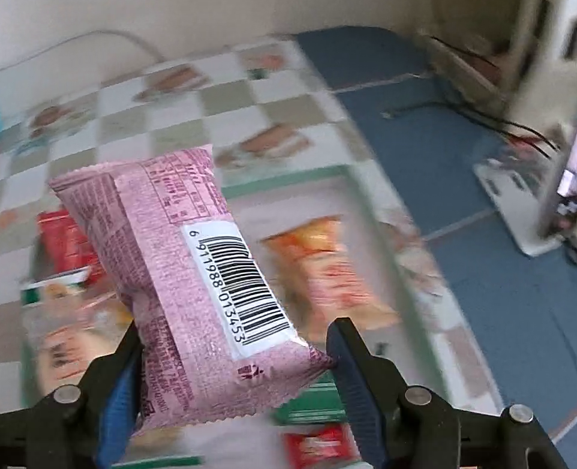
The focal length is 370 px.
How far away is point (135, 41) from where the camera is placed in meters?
0.448

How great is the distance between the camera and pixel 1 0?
0.987 ft

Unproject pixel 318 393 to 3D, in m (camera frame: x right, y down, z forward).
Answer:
(0.021, 0.100, 0.219)

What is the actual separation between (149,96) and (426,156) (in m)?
0.353

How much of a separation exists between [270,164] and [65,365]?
26.4 cm

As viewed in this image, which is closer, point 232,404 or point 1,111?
point 232,404

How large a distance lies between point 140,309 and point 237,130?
334 millimetres

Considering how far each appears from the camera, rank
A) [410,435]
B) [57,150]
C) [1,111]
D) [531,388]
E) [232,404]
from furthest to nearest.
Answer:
[1,111] → [57,150] → [531,388] → [232,404] → [410,435]

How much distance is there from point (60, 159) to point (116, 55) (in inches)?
7.56

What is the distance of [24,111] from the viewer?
0.444m

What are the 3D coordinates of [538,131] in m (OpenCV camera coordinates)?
(0.337, -0.131, 0.394)

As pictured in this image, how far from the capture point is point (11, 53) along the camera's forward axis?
0.367 metres

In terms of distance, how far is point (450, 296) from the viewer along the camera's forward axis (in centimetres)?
28.7

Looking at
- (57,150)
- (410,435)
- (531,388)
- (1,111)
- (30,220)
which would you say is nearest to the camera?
(410,435)

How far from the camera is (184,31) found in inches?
18.40

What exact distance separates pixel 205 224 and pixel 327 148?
299mm

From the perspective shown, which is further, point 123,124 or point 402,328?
point 123,124

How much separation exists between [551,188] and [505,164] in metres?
0.107

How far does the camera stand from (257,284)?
0.323 feet

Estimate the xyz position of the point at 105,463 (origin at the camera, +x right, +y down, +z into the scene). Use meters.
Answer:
(-0.036, 0.048, 0.059)

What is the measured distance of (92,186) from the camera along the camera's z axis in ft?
0.329

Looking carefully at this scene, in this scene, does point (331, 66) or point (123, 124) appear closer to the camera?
point (123, 124)

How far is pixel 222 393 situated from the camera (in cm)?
8.7
